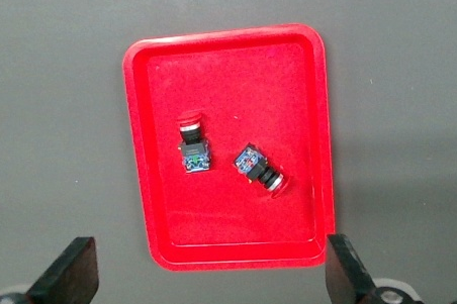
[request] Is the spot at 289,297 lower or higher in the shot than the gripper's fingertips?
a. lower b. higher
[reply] a
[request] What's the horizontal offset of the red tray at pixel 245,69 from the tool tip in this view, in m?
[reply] Right: 0.020 metres
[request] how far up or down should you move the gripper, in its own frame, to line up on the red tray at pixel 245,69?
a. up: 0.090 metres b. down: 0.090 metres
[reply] a
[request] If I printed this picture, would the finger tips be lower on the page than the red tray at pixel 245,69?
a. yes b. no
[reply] a
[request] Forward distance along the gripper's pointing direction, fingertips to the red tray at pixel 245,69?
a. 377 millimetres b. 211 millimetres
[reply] a
